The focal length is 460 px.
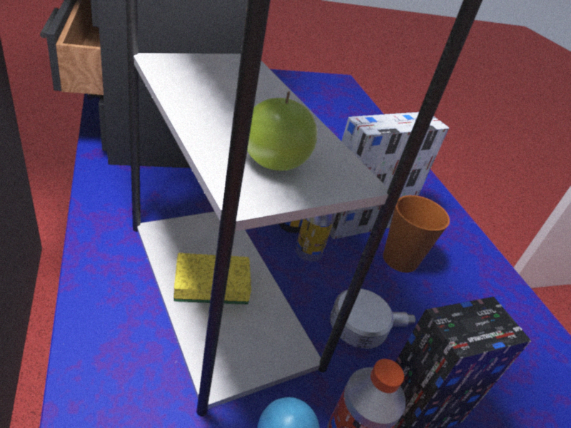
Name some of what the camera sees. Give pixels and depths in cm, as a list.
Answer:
- box (456, 361): 44.2 cm
- bottle (371, 398): 45.6 cm
- sponge (201, 275): 63.2 cm
- cup (410, 236): 71.6 cm

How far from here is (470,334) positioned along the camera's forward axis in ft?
1.515

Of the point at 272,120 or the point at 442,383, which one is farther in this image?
the point at 442,383

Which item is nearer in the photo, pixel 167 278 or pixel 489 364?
pixel 489 364

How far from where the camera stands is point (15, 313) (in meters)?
1.202

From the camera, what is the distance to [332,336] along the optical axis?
0.552 meters

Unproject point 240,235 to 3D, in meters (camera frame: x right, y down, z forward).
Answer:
(-0.073, 0.034, 0.756)

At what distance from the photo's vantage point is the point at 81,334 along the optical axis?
1.889 ft

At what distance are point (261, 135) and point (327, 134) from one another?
0.128 metres

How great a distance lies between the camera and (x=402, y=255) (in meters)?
0.748

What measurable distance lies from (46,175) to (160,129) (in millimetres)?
1284

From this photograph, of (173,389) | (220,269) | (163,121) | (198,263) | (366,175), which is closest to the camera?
(220,269)

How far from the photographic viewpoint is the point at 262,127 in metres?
0.381

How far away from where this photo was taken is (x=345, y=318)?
1.734 ft

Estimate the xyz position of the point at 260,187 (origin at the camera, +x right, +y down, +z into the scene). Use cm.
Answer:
(-2.2, -2.2, 39.4)

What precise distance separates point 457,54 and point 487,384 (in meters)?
0.366

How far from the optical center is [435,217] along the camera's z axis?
762 millimetres

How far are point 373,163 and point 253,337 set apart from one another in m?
0.324
